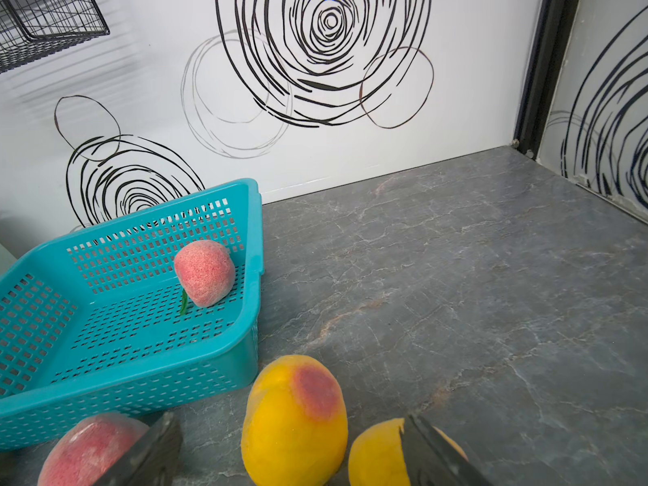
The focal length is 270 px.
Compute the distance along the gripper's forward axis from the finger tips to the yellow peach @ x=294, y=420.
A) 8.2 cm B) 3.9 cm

B) 3.9 cm

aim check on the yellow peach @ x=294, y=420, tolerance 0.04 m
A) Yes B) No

B) No

